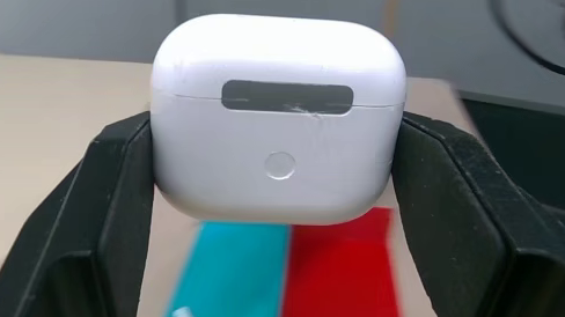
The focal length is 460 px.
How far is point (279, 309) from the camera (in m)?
0.291
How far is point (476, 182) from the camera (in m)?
0.068
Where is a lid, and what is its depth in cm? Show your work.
Location: (215, 50)
Opposite edges: (158, 53), (403, 65)
Span in pixels = √((403 − 158)² + (65 − 53)²) = 245 px
Actual span ≈ 4.7 cm
Distance from the camera = focal length × actual span / span in pixels = 460 × 4.7 / 245 = 8.8 cm
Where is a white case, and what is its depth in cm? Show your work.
Location: (277, 110)
Opposite edges: (151, 114), (398, 124)
Span in pixels = √((398 − 151)² + (124 − 114)²) = 247 px
Actual span ≈ 4.8 cm
Distance from the camera = focal length × actual span / span in pixels = 460 × 4.8 / 247 = 8.9 cm
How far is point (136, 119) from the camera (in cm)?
9.4
